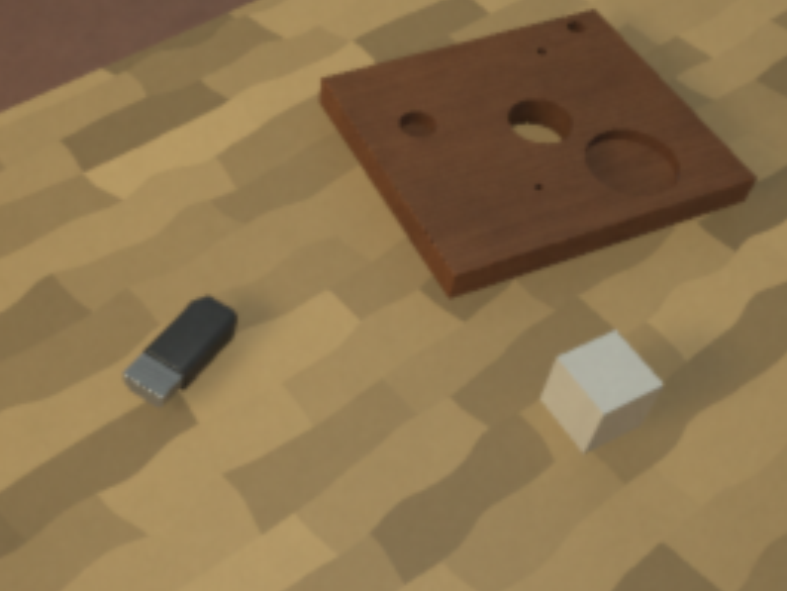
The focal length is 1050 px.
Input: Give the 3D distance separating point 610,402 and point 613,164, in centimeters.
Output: 15.4 cm
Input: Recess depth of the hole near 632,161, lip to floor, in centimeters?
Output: 0.7 cm
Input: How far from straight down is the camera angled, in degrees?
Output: 40 deg
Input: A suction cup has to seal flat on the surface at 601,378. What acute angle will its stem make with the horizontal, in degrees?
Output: 89 deg
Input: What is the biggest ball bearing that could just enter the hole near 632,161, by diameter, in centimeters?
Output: 4.5 cm
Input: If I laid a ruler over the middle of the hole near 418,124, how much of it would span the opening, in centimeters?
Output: 1.9 cm
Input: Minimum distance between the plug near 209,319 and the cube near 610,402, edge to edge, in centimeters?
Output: 12.8 cm
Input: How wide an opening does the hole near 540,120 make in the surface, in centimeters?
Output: 3.2 cm
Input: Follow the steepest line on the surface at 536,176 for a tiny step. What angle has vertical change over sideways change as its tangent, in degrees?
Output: 0 deg
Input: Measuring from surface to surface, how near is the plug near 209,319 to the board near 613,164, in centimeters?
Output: 9.2 cm
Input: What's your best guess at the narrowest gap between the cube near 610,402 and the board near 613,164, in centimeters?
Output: 5.7 cm
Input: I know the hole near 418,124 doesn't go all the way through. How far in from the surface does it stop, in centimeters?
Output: 0.8 cm
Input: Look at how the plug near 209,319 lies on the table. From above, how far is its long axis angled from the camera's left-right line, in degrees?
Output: 59 deg
